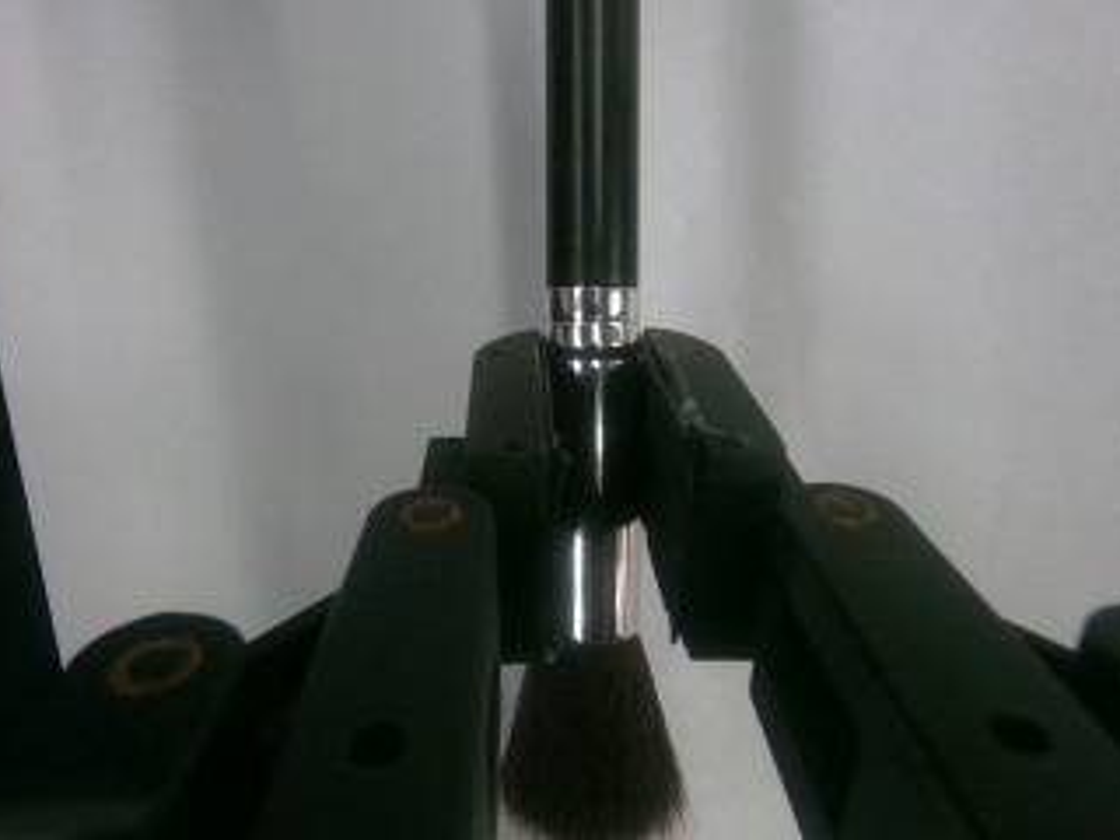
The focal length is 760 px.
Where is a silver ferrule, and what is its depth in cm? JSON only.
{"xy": [593, 309], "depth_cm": 8.6}
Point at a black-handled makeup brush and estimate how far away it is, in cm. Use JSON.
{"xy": [593, 778], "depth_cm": 9.0}
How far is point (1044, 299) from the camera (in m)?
0.144
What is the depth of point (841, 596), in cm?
6.0
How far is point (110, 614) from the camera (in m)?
0.168
